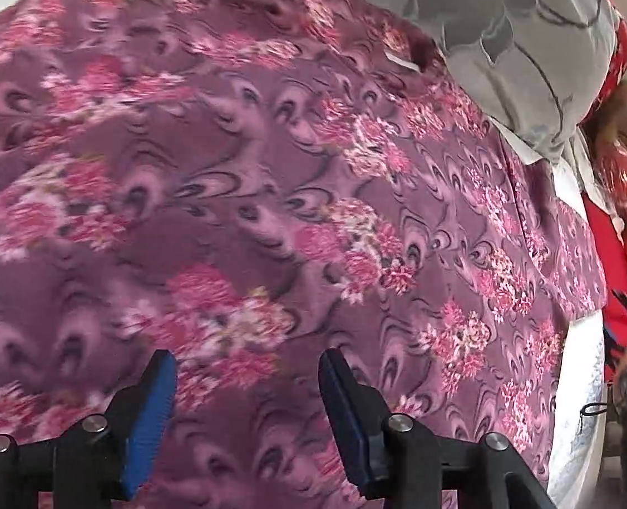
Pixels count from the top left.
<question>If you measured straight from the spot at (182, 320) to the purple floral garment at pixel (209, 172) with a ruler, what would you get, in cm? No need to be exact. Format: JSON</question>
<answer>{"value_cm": 7}</answer>
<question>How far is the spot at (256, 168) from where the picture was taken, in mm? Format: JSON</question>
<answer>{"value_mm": 171}</answer>
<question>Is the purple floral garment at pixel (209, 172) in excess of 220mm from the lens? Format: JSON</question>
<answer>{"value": false}</answer>
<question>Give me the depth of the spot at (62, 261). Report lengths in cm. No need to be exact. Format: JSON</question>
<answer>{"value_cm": 11}</answer>
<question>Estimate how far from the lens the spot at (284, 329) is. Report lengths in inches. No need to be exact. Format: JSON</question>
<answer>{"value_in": 6}</answer>
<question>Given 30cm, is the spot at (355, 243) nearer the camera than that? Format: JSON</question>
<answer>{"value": true}</answer>
